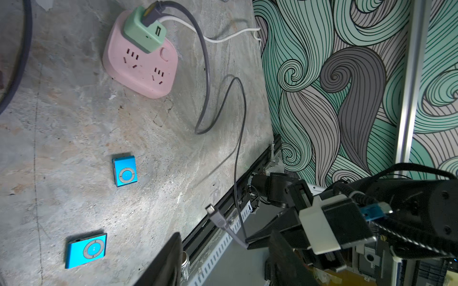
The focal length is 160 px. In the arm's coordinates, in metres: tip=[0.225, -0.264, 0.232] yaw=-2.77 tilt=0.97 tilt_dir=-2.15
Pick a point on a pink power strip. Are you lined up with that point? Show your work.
Pink power strip: pixel (145, 72)
Spot straight below the gripper: (110, 186)
Error right in the image ≈ 0.033 m
Error up in the image ≈ 0.163 m
Image right, in the arm's axes = (cos(yaw), sin(yaw)) = (cos(-2.77), sin(-2.77)) = (-0.932, -0.363)
Image up, in the arm's axes = (-sin(yaw), cos(yaw)) = (0.363, -0.932)
Move = error right * image right + error up * image up = 0.033 * (-0.932, -0.363) + 0.163 * (0.363, -0.932) = (0.028, -0.164) m
Target = tip + move = (0.225, -0.264) + (0.028, -0.164) = (0.253, -0.428) m
Distance to move = sqrt(0.028^2 + (-0.164)^2) = 0.166 m
Lined up (within 0.02 m)? 0.166 >= 0.02, so no
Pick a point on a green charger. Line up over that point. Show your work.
Green charger: pixel (145, 37)
Spot straight below the gripper: (110, 186)
Error right in the image ≈ 0.017 m
Error up in the image ≈ 0.191 m
Image right, in the arm's axes = (cos(yaw), sin(yaw)) = (cos(-2.77), sin(-2.77)) = (-0.932, -0.363)
Image up, in the arm's axes = (-sin(yaw), cos(yaw)) = (0.363, -0.932)
Move = error right * image right + error up * image up = 0.017 * (-0.932, -0.363) + 0.191 * (0.363, -0.932) = (0.053, -0.184) m
Target = tip + move = (0.225, -0.264) + (0.053, -0.184) = (0.278, -0.448) m
Distance to move = sqrt(0.053^2 + (-0.184)^2) = 0.191 m
Lined up already (within 0.02 m)? 0.191 >= 0.02, so no
